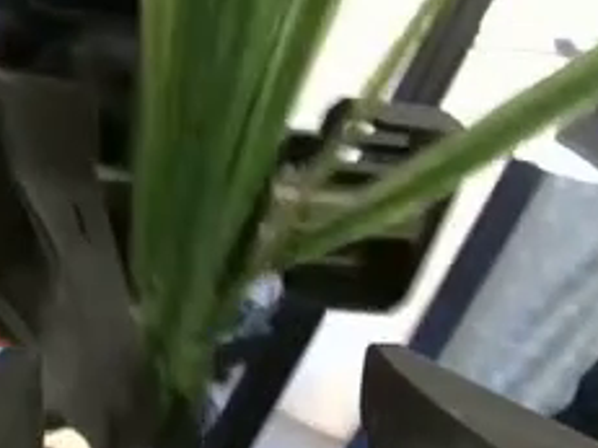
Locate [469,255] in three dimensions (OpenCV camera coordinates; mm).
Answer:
(628, 120, 3403)

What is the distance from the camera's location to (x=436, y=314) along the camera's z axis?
11.212 feet

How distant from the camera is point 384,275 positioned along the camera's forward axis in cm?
23.8

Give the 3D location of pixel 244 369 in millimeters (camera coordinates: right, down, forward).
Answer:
(-54, 137, 800)

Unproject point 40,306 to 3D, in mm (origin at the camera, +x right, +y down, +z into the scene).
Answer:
(-57, 18, 177)

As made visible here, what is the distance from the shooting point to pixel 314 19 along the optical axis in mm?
127

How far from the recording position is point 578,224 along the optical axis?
302.2 cm

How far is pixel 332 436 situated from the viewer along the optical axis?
153.89 inches

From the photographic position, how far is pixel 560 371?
2.816 meters

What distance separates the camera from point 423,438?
0.092m

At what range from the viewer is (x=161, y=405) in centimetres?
14.6

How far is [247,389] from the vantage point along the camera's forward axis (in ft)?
2.631
